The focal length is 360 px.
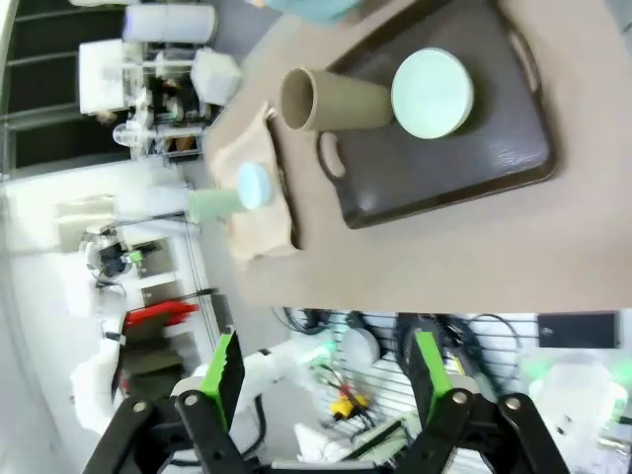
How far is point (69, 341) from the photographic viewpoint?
3269mm

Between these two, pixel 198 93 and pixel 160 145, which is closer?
pixel 198 93

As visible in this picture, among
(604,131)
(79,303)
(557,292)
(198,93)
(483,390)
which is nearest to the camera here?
(604,131)

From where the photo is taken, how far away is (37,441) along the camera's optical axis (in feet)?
8.211

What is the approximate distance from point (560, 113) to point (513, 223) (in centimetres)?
15.3

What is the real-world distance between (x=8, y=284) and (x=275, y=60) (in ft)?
13.156

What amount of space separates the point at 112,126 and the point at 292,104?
13.478ft

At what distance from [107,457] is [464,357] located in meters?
0.671

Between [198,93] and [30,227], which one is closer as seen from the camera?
[198,93]

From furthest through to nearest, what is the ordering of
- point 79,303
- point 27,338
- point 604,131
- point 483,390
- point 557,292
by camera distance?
point 27,338 → point 79,303 → point 483,390 → point 557,292 → point 604,131

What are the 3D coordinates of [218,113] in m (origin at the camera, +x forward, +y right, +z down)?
(3.077, -0.913, -1.197)

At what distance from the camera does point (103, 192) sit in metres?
3.595

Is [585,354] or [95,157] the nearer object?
[585,354]

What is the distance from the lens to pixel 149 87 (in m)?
2.583

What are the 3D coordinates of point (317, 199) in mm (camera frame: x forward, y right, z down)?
(734, 0, -88)

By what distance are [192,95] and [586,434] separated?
3374 millimetres

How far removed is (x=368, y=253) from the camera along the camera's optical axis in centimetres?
64.4

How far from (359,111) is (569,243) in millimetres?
323

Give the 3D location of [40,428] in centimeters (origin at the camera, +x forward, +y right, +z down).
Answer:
(269.8, -305.4, 204.4)

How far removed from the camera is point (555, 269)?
14.59 inches

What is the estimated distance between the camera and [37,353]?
9.893 feet

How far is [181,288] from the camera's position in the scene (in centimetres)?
403.9

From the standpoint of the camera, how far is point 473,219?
1.500 feet
